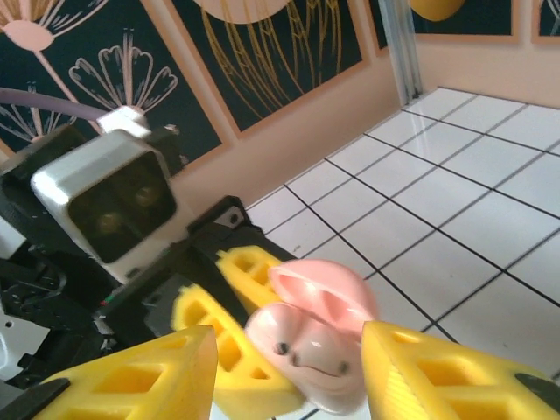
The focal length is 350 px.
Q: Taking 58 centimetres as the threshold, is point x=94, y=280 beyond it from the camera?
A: No.
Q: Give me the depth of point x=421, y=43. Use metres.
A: 0.72 metres.
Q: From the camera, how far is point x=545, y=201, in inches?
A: 17 inches.
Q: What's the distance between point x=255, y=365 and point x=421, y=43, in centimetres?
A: 78 centimetres.
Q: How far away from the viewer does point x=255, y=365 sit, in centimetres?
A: 13 centimetres.
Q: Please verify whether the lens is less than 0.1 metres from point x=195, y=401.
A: Yes.
